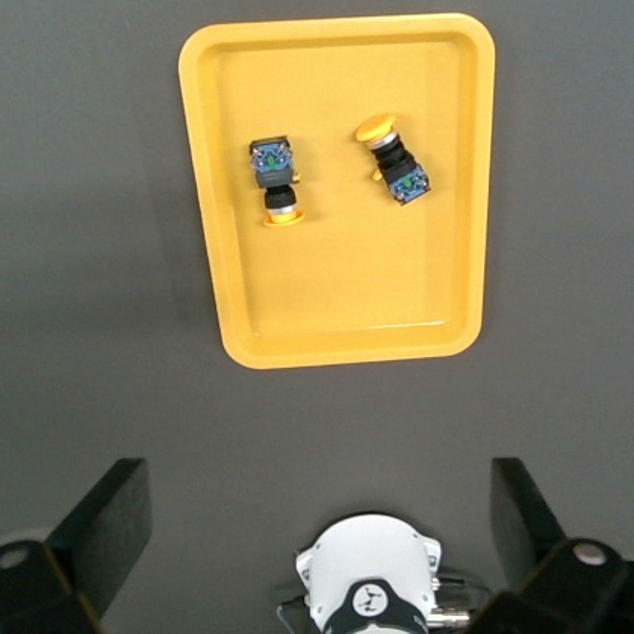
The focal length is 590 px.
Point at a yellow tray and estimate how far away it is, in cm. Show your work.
Location: (376, 279)
Edge pixels: (334, 20), (351, 362)
Span in the image = sqrt((351 - 334)^2 + (362 - 20)^2) = 342 px
Physical span ≈ 33.1 cm
Depth = focal length * physical span / span in the image = 590 * 33.1 / 342 = 57.1 cm
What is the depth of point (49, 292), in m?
0.594
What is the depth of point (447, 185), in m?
0.566
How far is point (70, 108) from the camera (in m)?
0.520
